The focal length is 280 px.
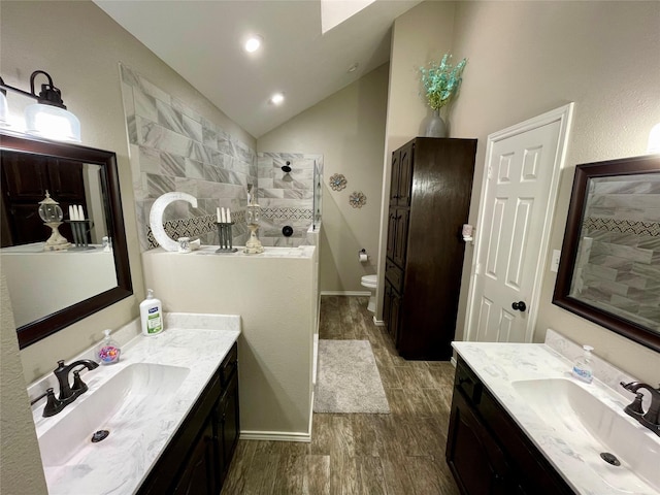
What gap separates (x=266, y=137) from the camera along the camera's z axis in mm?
4316

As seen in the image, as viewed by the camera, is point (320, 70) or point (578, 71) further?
point (320, 70)

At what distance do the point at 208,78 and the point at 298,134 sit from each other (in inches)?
85.2

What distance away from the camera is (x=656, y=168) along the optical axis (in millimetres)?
1080

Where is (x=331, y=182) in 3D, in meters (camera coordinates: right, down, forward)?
(0.02, -1.04, 4.41)

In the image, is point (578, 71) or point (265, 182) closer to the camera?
point (578, 71)

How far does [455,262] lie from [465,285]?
0.76 ft

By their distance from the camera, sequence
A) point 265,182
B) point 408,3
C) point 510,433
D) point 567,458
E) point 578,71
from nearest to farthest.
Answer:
1. point 567,458
2. point 510,433
3. point 578,71
4. point 408,3
5. point 265,182

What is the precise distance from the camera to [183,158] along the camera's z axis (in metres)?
2.13

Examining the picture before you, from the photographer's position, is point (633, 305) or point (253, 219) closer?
point (633, 305)

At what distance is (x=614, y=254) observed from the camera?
1251 millimetres

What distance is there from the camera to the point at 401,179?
2.84m

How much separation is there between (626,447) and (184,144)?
290cm

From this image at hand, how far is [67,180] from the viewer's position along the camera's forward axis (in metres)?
1.17

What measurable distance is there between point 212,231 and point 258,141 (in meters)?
2.25

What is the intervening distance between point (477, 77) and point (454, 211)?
1.17 meters

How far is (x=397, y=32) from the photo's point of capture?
287 centimetres

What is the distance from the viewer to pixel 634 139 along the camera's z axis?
119cm

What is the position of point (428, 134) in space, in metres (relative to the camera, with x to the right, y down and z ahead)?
(1.01, -1.16, 2.84)

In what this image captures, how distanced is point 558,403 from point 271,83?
10.6ft

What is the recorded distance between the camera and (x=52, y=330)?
109 centimetres

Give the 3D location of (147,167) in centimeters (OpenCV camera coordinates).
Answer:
(-112, -49, 170)

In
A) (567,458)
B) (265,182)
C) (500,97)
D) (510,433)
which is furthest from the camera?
(265,182)
